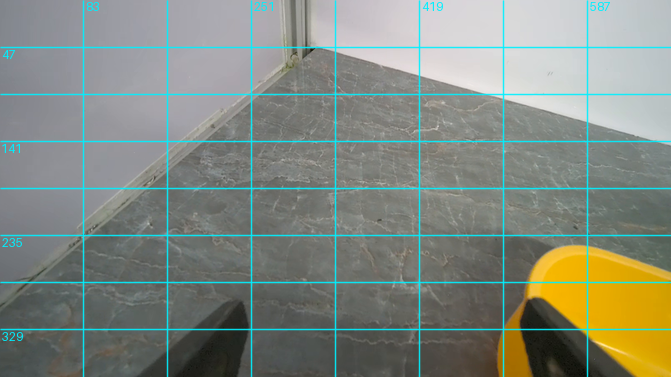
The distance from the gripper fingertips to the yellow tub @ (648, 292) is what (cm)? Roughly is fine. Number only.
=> 17
